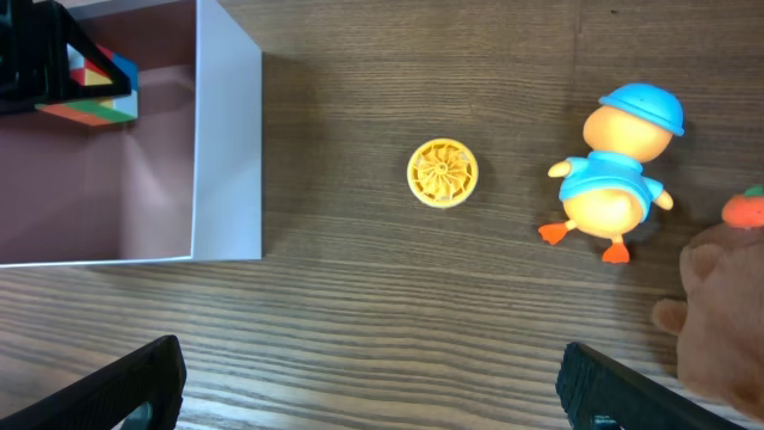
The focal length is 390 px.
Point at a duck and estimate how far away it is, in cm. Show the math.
Location: (609, 196)
Opposite edges: (602, 237), (628, 84)
Apparent size = √((628 − 602)² + (237 − 84)²) = 155 px
Real size ≈ 10.1 cm
Depth = focal length × real size / apparent size = 390 × 10.1 / 155 = 25.4 cm
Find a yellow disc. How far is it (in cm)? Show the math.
Location: (442, 172)
Opposite edges: (418, 148), (467, 197)
Apparent size = √((467 − 418)² + (197 − 148)²) = 69 px
Real size ≈ 5.1 cm
Depth = focal length × real size / apparent size = 390 × 5.1 / 69 = 28.8 cm
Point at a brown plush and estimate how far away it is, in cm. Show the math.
Location: (714, 321)
Opposite edges: (707, 229), (707, 398)
Apparent size = 398 − 229 = 169 px
Real size ≈ 10.3 cm
Depth = focal length × real size / apparent size = 390 × 10.3 / 169 = 23.8 cm
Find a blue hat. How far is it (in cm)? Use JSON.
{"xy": [648, 102], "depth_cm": 24.0}
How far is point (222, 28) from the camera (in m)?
0.28
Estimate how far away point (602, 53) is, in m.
0.30
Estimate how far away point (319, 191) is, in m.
0.33
